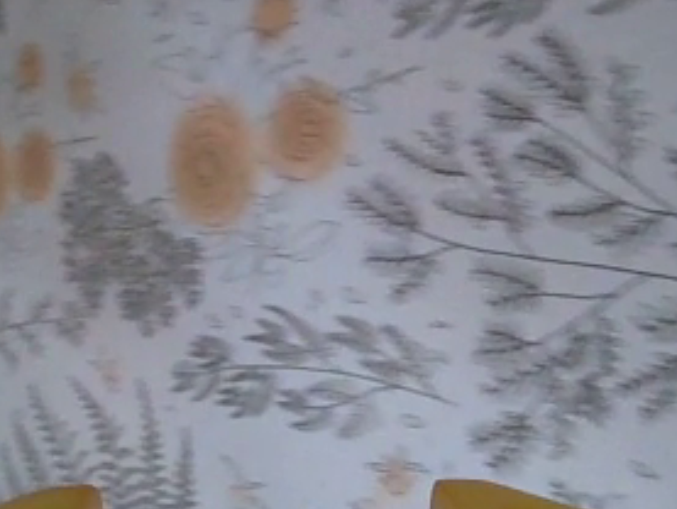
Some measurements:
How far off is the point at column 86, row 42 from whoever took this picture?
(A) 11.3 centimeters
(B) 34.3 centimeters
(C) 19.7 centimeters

B

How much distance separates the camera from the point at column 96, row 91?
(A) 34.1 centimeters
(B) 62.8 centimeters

A

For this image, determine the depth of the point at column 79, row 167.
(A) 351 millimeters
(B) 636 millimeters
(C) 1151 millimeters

A

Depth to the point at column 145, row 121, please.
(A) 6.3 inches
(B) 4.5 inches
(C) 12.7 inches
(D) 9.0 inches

C

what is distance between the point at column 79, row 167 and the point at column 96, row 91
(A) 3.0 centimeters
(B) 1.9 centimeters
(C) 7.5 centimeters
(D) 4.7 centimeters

A

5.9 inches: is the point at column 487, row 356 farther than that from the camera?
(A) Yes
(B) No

A

